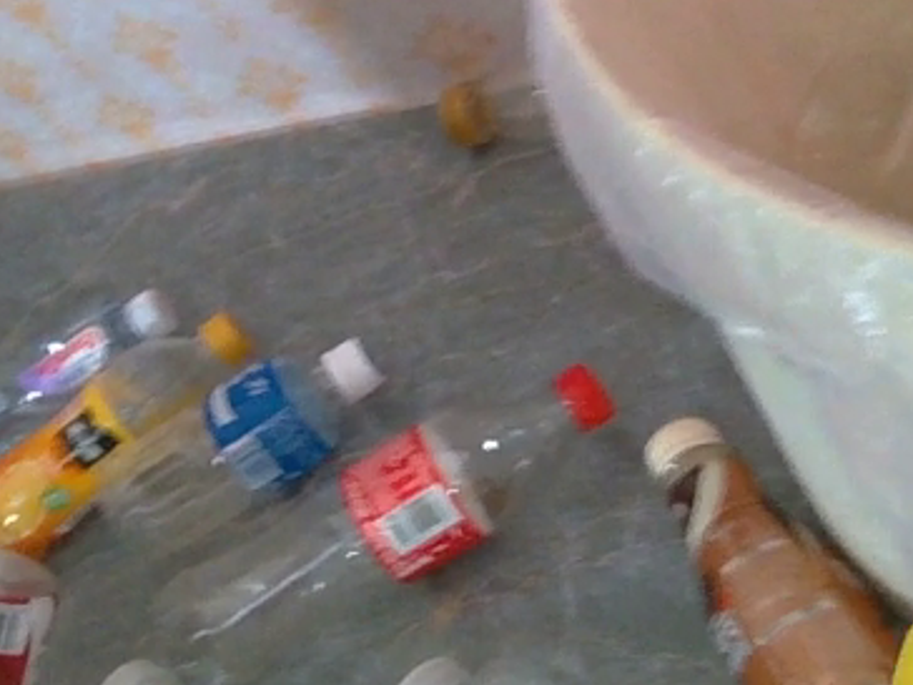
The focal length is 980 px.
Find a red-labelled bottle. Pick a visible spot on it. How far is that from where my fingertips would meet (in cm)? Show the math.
Where the fingertips would meet: at (405, 664), depth ≈ 9.3 cm
Red-labelled bottle: at (427, 493), depth ≈ 43.8 cm
Ahead = object depth − fingertip depth = 43.8 − 9.3 = 34.5 cm
Right of the fingertips ≈ 1.1 cm
Down from the fingertips ≈ 5.3 cm
Total distance = √(ahead² + right² + down²) = √(34.5² + 1.1² + 5.3²) = 34.9 cm
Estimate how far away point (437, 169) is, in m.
0.63
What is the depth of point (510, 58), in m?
0.60
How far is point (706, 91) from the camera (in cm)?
28.6
